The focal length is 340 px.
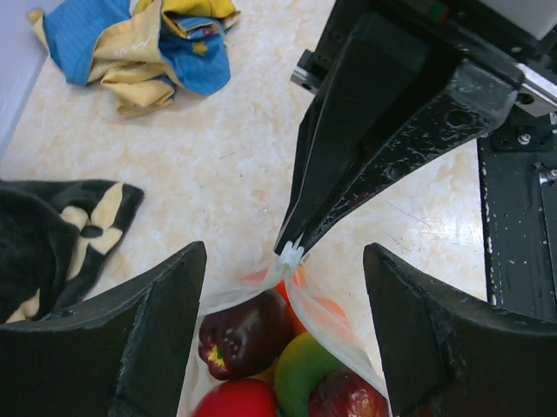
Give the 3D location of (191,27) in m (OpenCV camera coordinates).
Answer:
(-0.130, -0.257, 0.477)

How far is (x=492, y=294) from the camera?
0.37 metres

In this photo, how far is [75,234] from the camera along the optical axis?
42.7 cm

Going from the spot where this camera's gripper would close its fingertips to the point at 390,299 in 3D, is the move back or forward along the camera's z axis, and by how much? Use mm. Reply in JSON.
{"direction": "back", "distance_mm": 37}

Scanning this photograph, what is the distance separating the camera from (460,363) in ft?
0.22

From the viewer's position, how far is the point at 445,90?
0.10 meters

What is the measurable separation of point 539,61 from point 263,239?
1.156 ft

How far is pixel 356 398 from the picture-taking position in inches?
7.58

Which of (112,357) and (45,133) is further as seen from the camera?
(45,133)

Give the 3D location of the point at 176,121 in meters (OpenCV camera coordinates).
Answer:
(-0.161, -0.133, 0.512)

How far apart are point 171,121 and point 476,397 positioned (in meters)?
0.52

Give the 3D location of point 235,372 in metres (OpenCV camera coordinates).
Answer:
(-0.036, 0.125, 0.259)

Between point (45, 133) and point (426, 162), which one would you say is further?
point (45, 133)

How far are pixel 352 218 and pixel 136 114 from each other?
35.9cm

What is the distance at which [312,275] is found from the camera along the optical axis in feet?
1.33

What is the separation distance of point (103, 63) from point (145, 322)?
55.5cm

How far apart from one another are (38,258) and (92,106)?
27.3cm

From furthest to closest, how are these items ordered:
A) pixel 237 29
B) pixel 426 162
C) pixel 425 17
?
pixel 237 29 > pixel 426 162 > pixel 425 17

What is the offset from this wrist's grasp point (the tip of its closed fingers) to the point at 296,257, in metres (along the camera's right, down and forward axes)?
(0.005, 0.004, 0.015)

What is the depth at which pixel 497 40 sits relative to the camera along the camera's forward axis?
10.2 centimetres

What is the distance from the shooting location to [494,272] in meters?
0.38

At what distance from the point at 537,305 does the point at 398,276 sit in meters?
0.36

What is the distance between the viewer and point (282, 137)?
1.565 ft

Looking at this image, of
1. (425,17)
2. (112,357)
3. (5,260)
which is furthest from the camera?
(5,260)

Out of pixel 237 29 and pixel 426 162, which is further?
pixel 237 29

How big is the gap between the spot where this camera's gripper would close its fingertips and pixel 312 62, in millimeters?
96

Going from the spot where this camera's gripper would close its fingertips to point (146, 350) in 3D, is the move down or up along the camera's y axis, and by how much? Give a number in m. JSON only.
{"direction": "down", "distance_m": 0.018}
